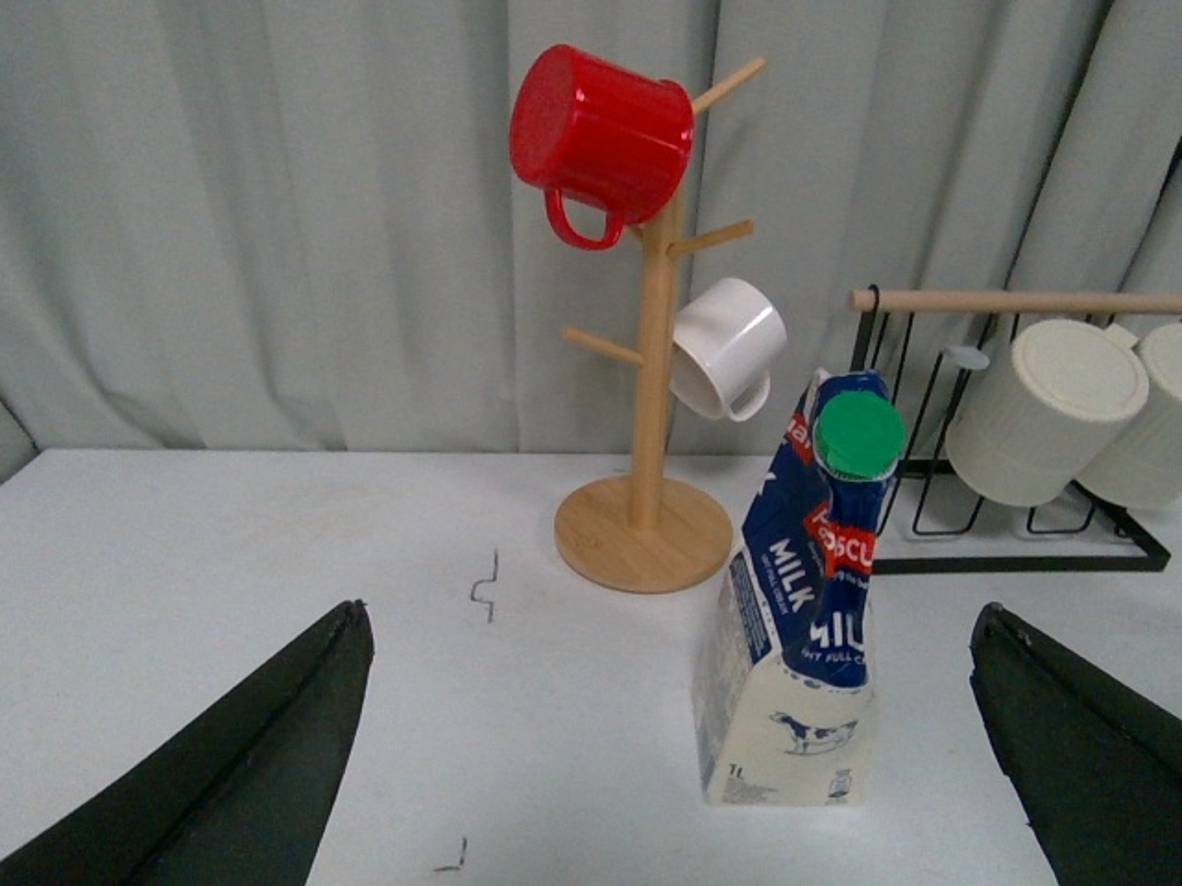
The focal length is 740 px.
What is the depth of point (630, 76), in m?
0.351
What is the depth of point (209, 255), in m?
0.497
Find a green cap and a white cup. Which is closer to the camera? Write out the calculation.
Green cap: pixel (859, 434), depth: about 25.8 cm
White cup: pixel (728, 333), depth: about 45.6 cm
Comparison: 25.8 < 45.6
Answer: green cap
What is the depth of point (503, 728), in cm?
39.0
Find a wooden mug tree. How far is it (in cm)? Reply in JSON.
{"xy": [641, 534], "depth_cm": 51.4}
